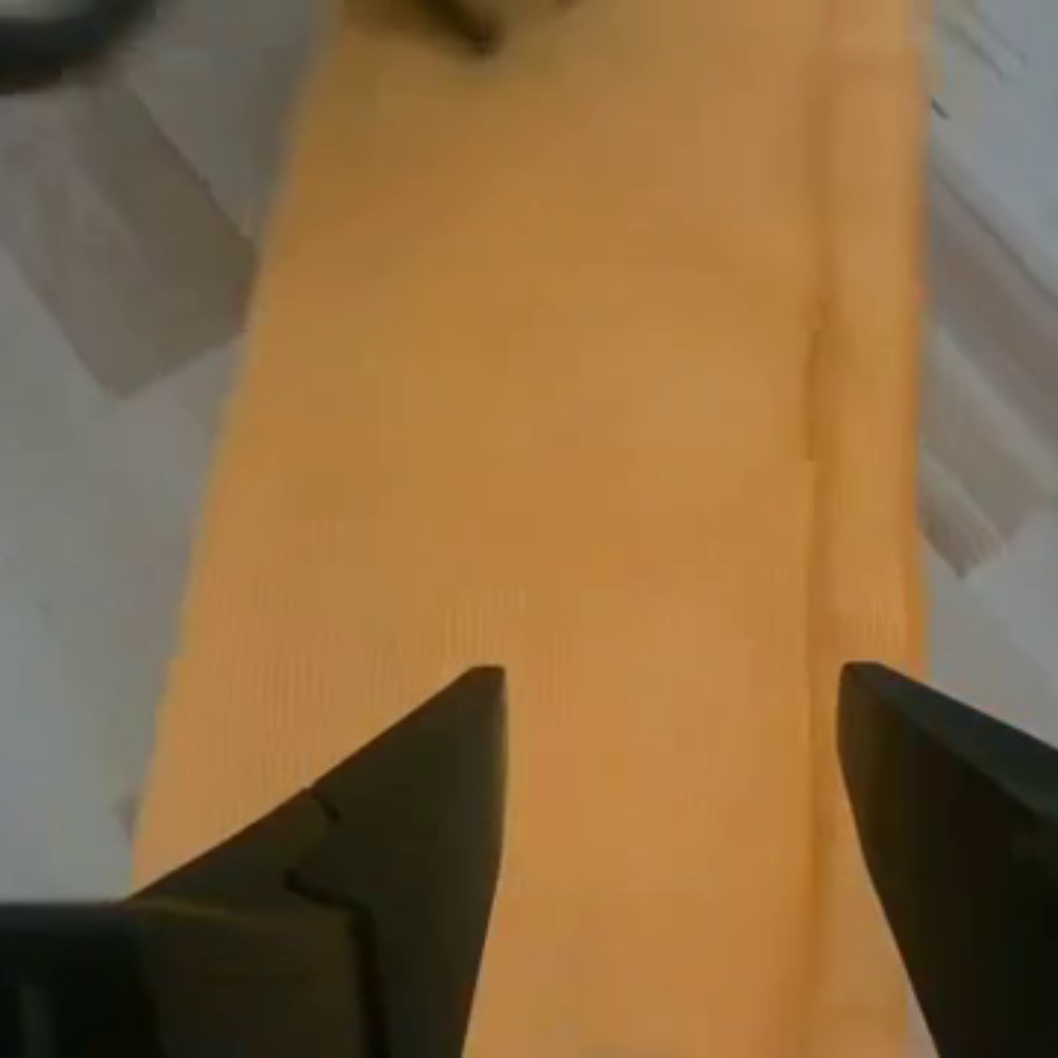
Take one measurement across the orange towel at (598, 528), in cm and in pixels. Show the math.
Real size: about 16.2 cm
Edge pixels: (202, 526), (916, 530)
Size in the image = sqrt((916 - 202)^2 + (530 - 526)^2) = 714 px
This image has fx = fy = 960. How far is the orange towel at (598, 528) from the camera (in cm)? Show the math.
Depth = focal length * real size / size in the image = 960 * 16.2 / 714 = 21.8 cm
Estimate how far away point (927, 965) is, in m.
0.085
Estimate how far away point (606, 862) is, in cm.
19.1
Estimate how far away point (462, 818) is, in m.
0.079
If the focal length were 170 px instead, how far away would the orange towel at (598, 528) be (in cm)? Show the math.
Depth = focal length * real size / size in the image = 170 * 16.2 / 714 = 3.9 cm
